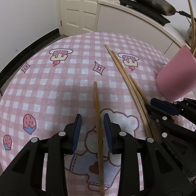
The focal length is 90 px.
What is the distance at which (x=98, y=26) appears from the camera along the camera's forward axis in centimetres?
39.5

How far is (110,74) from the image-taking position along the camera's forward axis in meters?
0.163

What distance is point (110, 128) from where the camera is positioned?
90mm

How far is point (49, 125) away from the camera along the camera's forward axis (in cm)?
11.6

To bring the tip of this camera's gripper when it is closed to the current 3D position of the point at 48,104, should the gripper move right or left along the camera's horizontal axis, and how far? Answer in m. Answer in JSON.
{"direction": "left", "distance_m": 0.067}

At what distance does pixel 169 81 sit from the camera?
0.141 meters

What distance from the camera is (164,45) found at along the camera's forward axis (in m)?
0.285

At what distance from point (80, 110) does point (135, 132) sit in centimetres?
9.0

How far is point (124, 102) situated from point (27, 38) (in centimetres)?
146.7

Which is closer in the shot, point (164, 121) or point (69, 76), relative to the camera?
point (164, 121)

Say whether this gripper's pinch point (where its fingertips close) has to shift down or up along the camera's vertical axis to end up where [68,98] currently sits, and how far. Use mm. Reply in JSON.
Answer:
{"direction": "up", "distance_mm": 28}

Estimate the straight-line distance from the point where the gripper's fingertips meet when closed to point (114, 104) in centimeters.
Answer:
3.8

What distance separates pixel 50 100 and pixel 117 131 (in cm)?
10.4

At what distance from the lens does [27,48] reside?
3.048ft

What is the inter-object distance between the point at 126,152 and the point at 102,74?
0.428 feet

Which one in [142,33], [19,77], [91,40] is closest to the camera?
[19,77]

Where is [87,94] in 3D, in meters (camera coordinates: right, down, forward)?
(-0.016, -0.006, 0.142)

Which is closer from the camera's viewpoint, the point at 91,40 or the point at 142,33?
the point at 91,40

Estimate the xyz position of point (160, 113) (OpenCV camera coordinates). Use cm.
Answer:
(9.7, 2.4, 11.9)

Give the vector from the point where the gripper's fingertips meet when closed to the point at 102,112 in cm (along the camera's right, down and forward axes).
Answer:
(1.4, -0.6, 0.3)

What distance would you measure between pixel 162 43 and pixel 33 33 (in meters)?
1.479

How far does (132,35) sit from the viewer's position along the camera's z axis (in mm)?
342

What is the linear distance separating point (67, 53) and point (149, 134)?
0.216 m

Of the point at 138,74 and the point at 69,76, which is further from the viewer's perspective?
the point at 138,74

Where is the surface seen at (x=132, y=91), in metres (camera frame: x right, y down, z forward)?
(0.058, -0.011, 0.153)

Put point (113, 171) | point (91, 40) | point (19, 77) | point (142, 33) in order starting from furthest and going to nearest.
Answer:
point (142, 33), point (91, 40), point (19, 77), point (113, 171)

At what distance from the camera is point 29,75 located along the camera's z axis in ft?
0.455
